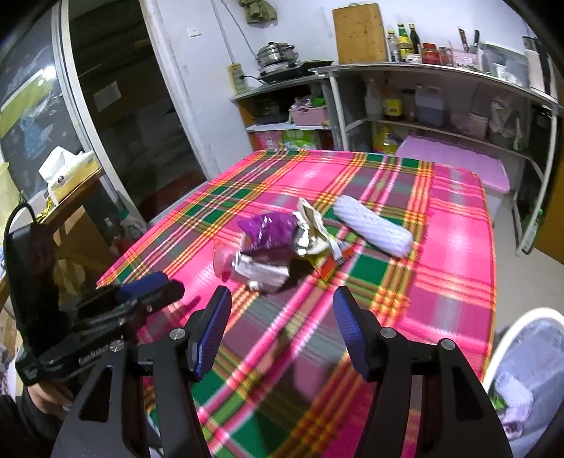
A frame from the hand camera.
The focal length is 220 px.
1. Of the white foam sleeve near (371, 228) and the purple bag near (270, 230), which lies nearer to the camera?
The purple bag
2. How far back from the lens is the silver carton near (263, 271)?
7.8 inches
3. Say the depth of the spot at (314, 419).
4.8 inches
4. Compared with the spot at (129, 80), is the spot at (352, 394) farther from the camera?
No
